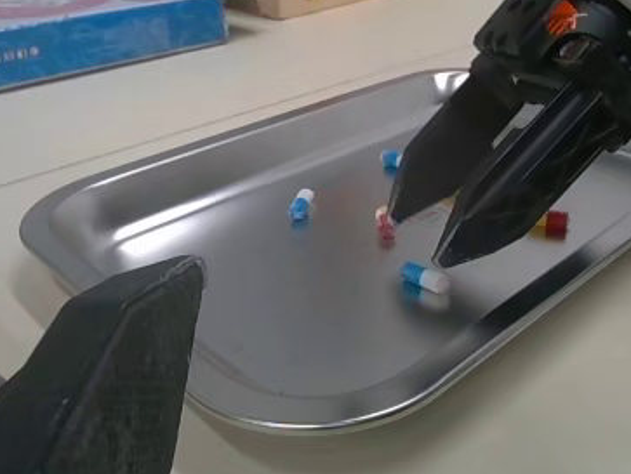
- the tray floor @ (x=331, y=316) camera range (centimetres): 25
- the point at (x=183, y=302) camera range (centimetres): 10
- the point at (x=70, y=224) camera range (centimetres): 30
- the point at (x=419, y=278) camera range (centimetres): 26
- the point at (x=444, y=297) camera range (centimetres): 25
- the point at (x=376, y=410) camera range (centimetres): 17
